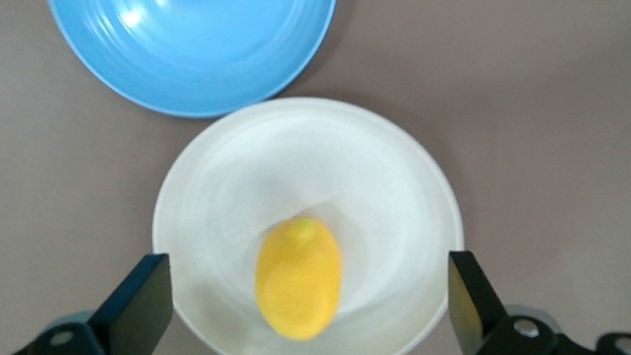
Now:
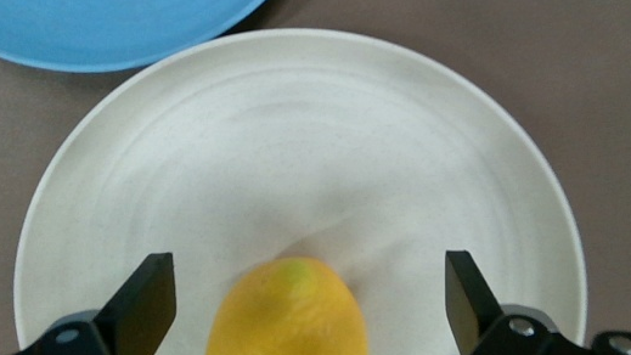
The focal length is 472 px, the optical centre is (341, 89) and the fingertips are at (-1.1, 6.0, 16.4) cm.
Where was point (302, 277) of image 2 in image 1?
[306, 227]
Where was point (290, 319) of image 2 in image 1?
[300, 248]
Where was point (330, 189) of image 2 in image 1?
[324, 180]
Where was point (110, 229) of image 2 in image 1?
[199, 198]
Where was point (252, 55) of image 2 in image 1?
[282, 108]
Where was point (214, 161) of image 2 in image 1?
[259, 162]
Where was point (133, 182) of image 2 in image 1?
[212, 174]
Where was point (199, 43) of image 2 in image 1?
[253, 104]
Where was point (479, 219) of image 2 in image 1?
[409, 200]
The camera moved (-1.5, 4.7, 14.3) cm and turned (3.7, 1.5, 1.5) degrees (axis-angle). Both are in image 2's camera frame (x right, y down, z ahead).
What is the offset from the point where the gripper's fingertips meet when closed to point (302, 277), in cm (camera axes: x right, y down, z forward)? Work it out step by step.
Same point in image 1: (306, 227)
Lens distortion: small, but the shift is too small to rely on once the turn is undone
Estimated depth ≈ 17.1 cm
Right of the camera = (x - centre x) × depth / focal length = (302 - 341) × 17.1 / 472 = -1.4 cm
Down from the camera = (y - centre y) × depth / focal length = (277 - 89) × 17.1 / 472 = 6.8 cm
From the fingertips = (right, down, depth) - fingertips = (-1.4, 6.8, 17.1) - (-1.1, 6.0, 16.4) = (-0.3, 0.8, 0.7) cm
Between the fingers? maybe
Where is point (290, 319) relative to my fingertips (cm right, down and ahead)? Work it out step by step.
Same point in image 1: (300, 248)
Lens distortion: small
With the camera's turn undone = (300, 248) rotated by (-3.7, -1.5, -1.5) degrees = (291, 284)
Disparity in y = 284 - 319 = -35 px
Pixels from centre = 284 - 89 = 195 px
Depth = (focal length × move down - pixels from centre × move ahead) / disparity = (472 × 4.7 - 195 × 14.3) / (-35) = (2218.4 - 2788.5) / (-35) = -570.1 / (-35) = 16.3 cm
Right of the camera = (x - centre x) × depth / focal length = (290 - 341) × 16.3 / 472 = -1.8 cm
Down from the camera = (y - centre y) × depth / focal length = (319 - 89) × 16.3 / 472 = 7.9 cm
From the fingertips = (right, down, depth) - fingertips = (-1.8, 7.9, 16.3) - (-1.1, 6.0, 16.4) = (-0.7, 1.9, -0.1) cm
Between the fingers? no
